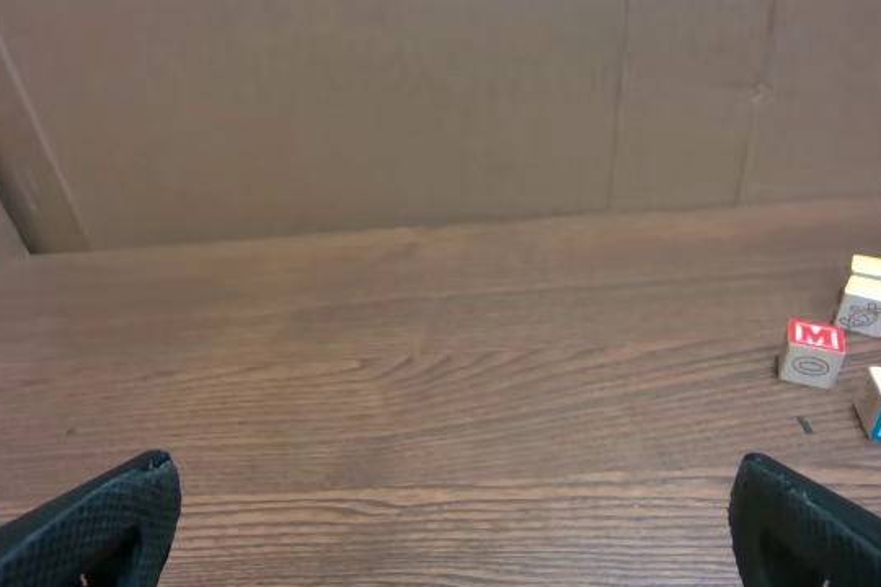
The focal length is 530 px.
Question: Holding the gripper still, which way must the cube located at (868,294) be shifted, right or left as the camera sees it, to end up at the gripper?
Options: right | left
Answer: left

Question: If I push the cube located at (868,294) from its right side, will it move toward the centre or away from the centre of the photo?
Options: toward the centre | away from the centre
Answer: toward the centre

